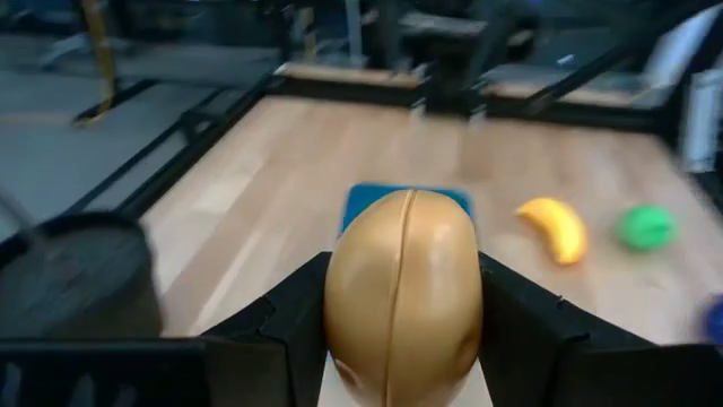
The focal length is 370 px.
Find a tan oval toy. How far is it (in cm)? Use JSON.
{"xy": [402, 292], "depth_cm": 7.4}
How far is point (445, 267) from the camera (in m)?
0.08
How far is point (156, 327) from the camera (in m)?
0.32
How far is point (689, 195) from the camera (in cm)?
50.2
